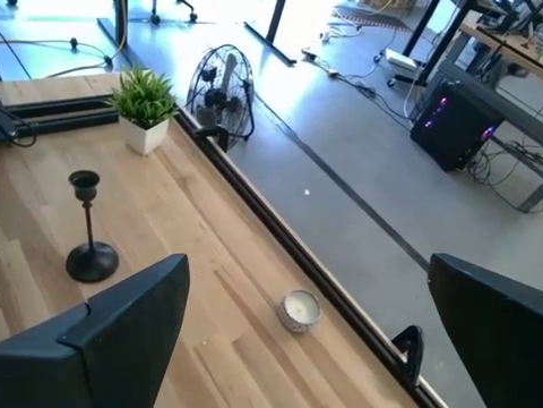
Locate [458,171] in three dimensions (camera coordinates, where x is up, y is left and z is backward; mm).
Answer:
(261, -1513, -2898)

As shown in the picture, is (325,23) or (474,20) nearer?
(474,20)

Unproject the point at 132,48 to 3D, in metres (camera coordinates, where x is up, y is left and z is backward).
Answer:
(1.143, 1.016, -2.696)

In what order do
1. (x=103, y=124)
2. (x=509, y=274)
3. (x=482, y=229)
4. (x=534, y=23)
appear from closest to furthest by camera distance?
(x=103, y=124) < (x=509, y=274) < (x=482, y=229) < (x=534, y=23)

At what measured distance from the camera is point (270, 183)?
2.131 meters

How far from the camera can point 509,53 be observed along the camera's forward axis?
2.590 meters

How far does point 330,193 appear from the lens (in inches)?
87.85

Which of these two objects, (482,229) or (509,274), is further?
(482,229)

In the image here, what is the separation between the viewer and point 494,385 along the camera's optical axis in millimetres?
78

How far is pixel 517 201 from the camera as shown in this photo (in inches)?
111.08

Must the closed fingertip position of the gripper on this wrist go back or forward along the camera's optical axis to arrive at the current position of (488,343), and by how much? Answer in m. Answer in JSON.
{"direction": "back", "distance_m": 0.029}

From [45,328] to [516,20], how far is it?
11.909ft

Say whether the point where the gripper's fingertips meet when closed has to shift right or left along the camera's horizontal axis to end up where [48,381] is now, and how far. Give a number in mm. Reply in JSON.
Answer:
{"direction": "left", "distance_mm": 45}

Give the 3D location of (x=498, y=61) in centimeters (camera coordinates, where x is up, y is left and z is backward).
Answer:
(113.2, -180.7, -283.0)

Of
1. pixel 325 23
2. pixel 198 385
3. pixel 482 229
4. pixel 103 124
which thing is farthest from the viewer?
pixel 325 23

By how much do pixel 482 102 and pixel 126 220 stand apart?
2782 millimetres

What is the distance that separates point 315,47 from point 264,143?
6.197 ft

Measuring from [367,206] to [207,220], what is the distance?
1733mm

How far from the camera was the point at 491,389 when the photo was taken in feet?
0.260

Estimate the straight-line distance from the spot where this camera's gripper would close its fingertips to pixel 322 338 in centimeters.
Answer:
50.6

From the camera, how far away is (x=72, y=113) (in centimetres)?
75.6

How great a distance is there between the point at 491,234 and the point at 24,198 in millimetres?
2674

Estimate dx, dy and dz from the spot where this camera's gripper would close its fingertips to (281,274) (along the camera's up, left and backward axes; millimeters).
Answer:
(-104, -3, -524)

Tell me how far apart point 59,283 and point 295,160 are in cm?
193.1

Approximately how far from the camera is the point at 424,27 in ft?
12.975

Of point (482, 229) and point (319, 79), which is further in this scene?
point (319, 79)

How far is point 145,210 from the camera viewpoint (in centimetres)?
64.6
